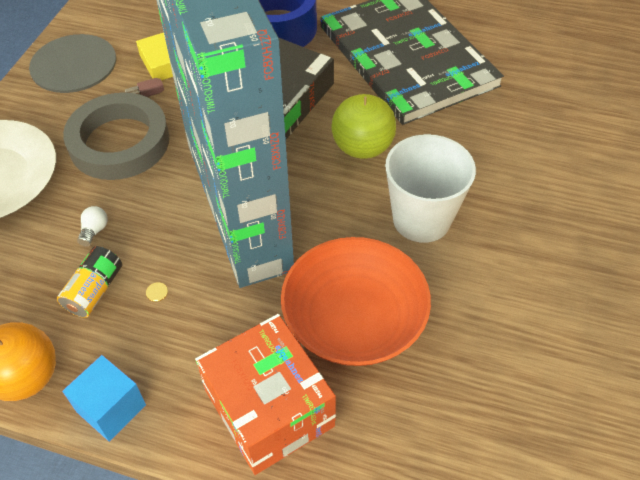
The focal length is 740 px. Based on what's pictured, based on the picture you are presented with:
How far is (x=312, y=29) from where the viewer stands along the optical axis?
920 mm

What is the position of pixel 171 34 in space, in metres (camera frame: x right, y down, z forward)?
(-0.125, -0.174, 0.622)

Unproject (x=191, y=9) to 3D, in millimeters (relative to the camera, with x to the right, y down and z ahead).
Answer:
(-90, -161, 514)

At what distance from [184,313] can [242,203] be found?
143mm

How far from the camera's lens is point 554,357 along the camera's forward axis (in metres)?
0.66

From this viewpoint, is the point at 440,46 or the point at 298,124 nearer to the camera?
the point at 298,124

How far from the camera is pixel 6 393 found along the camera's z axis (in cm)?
60.8

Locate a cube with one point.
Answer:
(105, 397)

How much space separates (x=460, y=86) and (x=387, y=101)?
8.7cm

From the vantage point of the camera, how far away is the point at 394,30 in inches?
36.04

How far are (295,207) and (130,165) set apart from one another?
7.18 inches

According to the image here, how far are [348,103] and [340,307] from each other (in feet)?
0.73

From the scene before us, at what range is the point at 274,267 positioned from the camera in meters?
0.70

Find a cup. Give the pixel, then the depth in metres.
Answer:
(430, 179), 0.753 metres

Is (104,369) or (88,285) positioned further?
(88,285)

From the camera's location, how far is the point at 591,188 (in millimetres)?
781

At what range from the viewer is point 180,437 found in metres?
0.62

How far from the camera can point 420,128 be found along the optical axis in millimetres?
836

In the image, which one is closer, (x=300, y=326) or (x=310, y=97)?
(x=300, y=326)
